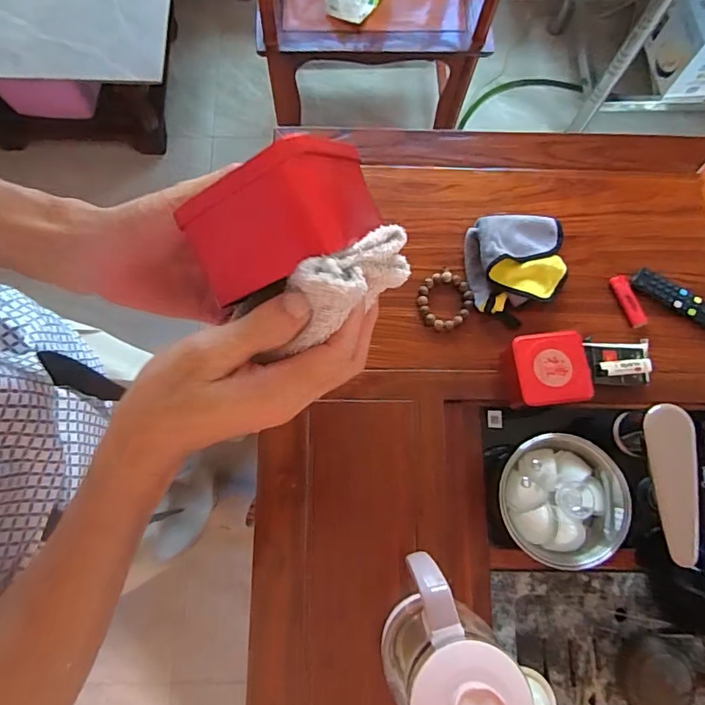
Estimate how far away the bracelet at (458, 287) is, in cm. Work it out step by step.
Edge pixels: (444, 269), (444, 331)
Actual size ≈ 9.3 cm
Size in the image = 331 - 269 = 62 px
Focal length ≈ 500 px
Distance from the camera = focal length · actual size / size in the image = 500 · 9.3 / 62 = 75.0 cm
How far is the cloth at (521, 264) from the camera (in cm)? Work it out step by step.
Edge pixels: (515, 214), (515, 327)
Actual size ≈ 17.0 cm
Size in the image = 327 - 214 = 113 px
Distance from the camera = focal length · actual size / size in the image = 500 · 17.0 / 113 = 75.2 cm
